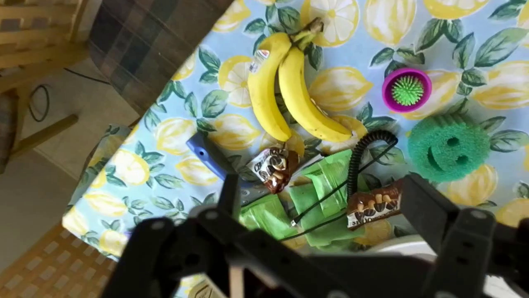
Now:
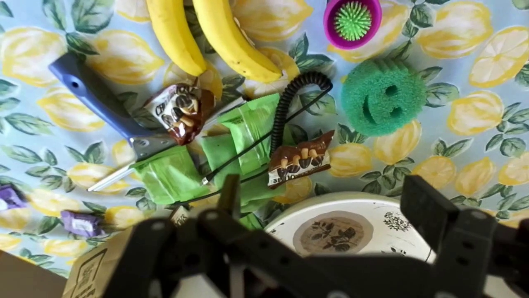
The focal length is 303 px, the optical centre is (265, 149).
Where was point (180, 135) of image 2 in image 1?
[273, 186]
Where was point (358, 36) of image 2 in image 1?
[413, 102]
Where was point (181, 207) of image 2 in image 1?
hidden
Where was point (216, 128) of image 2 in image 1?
[301, 179]
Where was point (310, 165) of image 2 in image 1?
[386, 209]
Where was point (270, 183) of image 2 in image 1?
[349, 225]
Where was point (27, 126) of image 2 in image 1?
[167, 182]
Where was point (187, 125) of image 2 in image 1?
[278, 178]
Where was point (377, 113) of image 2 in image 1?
[442, 161]
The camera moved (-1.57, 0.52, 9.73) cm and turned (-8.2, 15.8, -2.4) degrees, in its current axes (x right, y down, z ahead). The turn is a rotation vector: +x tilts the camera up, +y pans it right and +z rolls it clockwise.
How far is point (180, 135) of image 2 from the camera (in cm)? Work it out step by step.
Same point in image 1: (273, 186)
Lens distortion: small
Without the rotation = (273, 186) rotated by (8.2, -15.8, 2.4) degrees = (187, 141)
Disparity in x = 187 - 180 = 7 px, too small to triangulate
Depth: about 38.9 cm
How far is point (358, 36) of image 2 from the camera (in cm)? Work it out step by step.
Same point in image 1: (413, 102)
Lens distortion: small
Without the rotation = (413, 102) rotated by (8.2, -15.8, 2.4) degrees = (325, 67)
Disparity in x = 325 - 358 = -33 px
Pixels from centre = 325 - 265 = 60 px
Depth = (focal length * move right - pixels from centre * move ahead) / disparity = (303 * (-1.57) - 60 * 9.73) / (-33) = (-475.71 - 583.8) / (-33) = -1059.51 / (-33) = 32.1 cm
